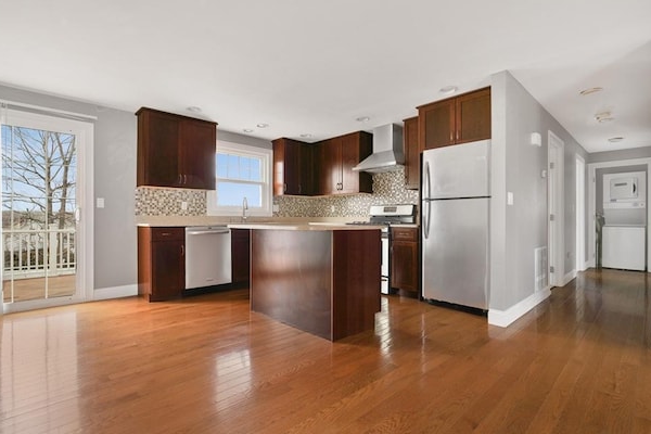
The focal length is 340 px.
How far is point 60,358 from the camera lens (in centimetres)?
226

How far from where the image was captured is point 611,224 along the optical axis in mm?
6406

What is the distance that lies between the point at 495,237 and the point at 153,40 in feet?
10.5

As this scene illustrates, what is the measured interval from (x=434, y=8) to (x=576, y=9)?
871 mm

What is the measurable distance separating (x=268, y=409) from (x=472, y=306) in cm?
239

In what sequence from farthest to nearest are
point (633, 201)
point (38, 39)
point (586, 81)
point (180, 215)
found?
1. point (633, 201)
2. point (180, 215)
3. point (586, 81)
4. point (38, 39)

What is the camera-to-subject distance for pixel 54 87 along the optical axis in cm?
337

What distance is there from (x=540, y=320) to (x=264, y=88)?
3.47m

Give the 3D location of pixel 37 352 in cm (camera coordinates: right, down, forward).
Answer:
(-202, 95, 236)

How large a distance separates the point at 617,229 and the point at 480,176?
4737mm

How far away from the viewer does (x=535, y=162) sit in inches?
142

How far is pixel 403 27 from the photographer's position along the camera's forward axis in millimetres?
2286

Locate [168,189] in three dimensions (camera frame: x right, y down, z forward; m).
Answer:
(-2.06, -0.36, 4.42)

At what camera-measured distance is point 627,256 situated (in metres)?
5.95

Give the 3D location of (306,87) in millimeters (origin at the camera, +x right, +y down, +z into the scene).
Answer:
(-193, -1318, 3413)

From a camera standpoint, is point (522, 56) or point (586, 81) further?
point (586, 81)

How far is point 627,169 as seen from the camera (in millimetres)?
6234

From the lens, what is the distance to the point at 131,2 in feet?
6.62

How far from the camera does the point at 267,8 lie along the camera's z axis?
2086mm

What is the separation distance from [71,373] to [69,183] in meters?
2.52

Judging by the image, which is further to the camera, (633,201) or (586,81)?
(633,201)

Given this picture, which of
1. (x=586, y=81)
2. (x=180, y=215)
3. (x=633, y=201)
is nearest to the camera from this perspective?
(x=586, y=81)

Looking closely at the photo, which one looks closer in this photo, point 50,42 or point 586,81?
point 50,42
